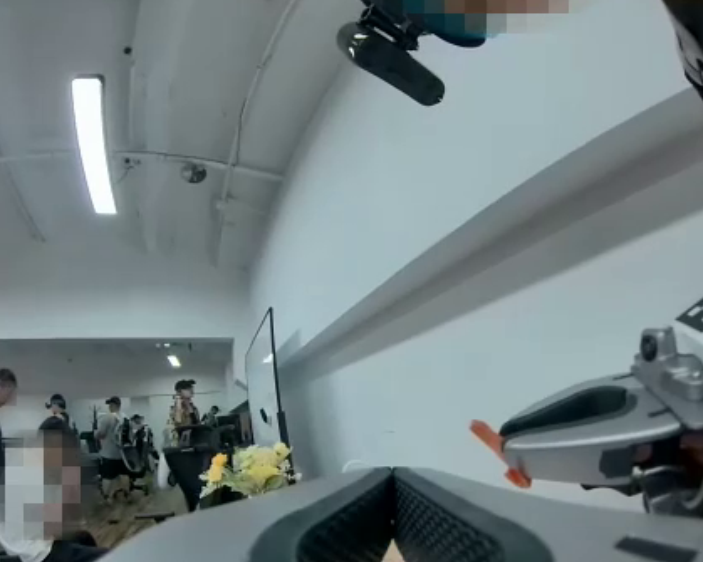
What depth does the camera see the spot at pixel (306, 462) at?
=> 1.67 meters
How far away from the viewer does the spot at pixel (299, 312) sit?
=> 1.44 meters
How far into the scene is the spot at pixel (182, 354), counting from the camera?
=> 4.86 meters
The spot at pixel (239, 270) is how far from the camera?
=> 3.34 meters
